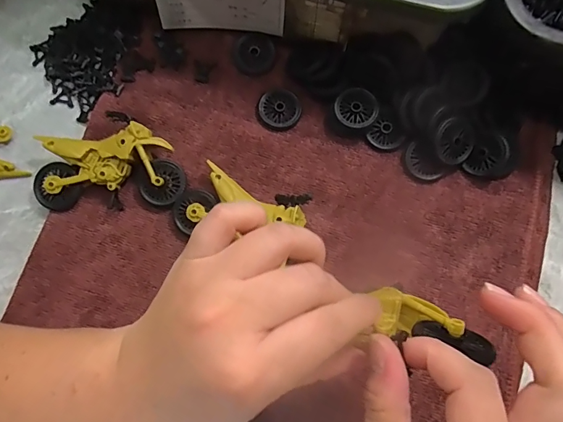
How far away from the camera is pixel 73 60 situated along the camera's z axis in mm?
364

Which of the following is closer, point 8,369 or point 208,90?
point 8,369

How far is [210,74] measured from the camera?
367 mm

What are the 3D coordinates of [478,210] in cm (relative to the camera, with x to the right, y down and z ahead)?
(16.1, 0.0, 33.5)

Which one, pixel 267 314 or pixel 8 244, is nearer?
pixel 267 314

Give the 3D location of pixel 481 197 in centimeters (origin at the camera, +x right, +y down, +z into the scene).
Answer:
(16.5, -1.1, 33.8)

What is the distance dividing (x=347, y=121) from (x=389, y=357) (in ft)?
0.70

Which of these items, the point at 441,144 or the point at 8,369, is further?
the point at 441,144

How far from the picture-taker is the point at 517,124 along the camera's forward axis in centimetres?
35.4

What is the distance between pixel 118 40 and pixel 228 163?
15.0 centimetres

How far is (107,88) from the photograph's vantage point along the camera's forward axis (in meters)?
0.36

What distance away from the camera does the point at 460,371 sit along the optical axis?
161 millimetres

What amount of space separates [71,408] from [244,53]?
11.62 inches

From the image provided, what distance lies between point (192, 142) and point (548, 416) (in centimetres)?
29.6

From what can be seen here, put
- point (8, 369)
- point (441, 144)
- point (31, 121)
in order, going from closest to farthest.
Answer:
point (8, 369) < point (441, 144) < point (31, 121)

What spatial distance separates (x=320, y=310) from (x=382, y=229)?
17.9cm

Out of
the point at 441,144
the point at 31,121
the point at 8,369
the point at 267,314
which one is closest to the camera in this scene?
the point at 267,314

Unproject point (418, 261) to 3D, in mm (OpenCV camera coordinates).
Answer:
(109, 40, 327)

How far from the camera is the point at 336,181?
0.34m

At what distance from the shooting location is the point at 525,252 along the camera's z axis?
33.0 cm

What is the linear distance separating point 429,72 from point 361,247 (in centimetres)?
15.2

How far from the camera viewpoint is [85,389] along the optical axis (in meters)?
0.18

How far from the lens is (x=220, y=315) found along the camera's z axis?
0.15 m
